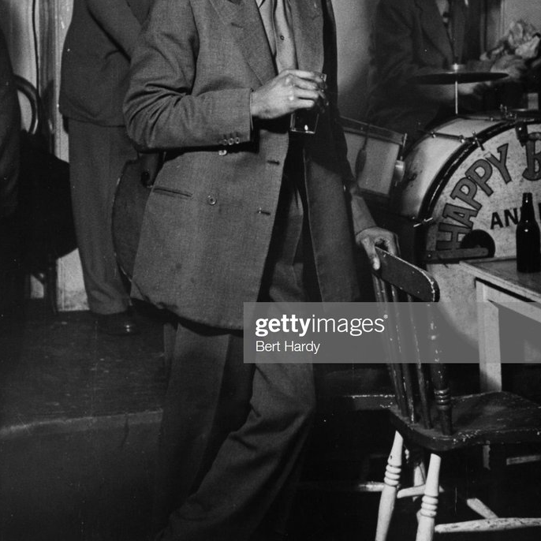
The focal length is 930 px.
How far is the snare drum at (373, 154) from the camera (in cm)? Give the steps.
Edge pixels: (374, 125), (374, 197)
Actual size ≈ 27.4 cm
Apparent size = 197 − 125 = 72 px
Distance from the camera = focal length × actual size ÷ apparent size = 930 × 27.4 ÷ 72 = 353.9 cm
